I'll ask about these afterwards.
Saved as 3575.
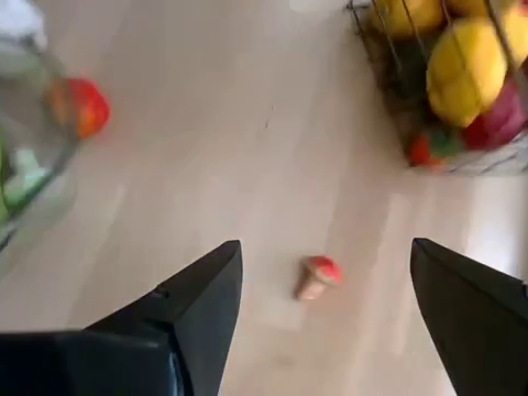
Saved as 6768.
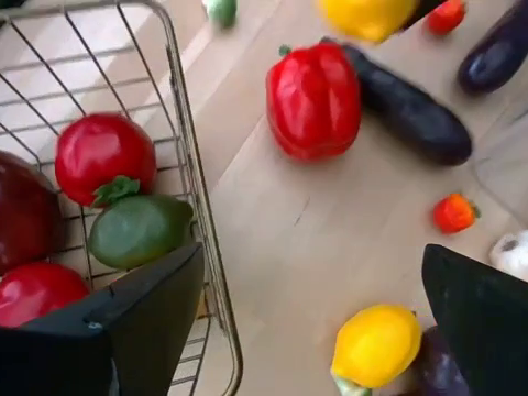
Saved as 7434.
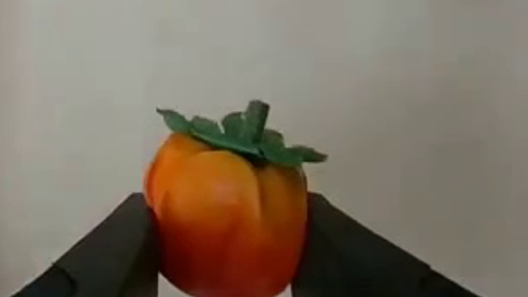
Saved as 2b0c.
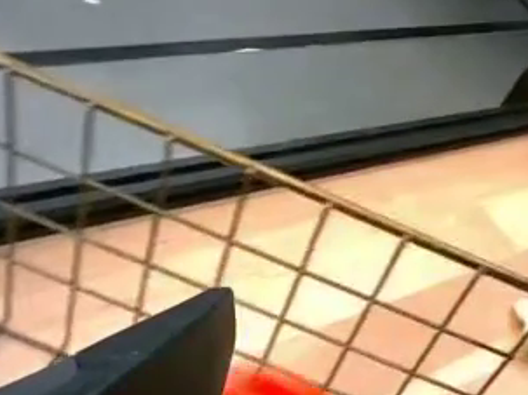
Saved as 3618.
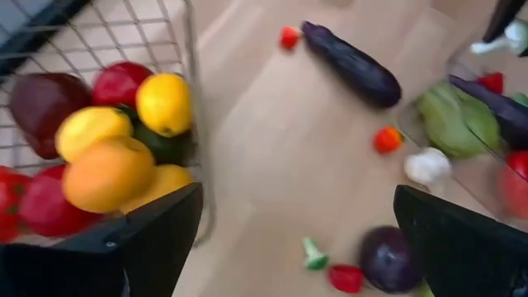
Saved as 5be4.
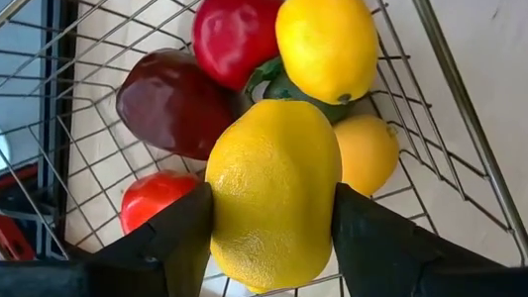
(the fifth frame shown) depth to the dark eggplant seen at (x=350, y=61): 13in
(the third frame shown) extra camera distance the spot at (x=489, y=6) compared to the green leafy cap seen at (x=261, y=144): 4in
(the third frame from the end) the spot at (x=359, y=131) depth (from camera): 15in
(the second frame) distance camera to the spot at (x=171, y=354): 4in
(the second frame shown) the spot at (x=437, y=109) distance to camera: 11in
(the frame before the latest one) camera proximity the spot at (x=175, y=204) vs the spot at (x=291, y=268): the spot at (x=175, y=204)
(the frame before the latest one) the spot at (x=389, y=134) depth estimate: 12in
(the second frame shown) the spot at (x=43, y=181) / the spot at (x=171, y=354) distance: 9in
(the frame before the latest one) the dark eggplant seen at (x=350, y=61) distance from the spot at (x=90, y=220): 13in
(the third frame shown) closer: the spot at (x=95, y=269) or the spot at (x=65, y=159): the spot at (x=95, y=269)
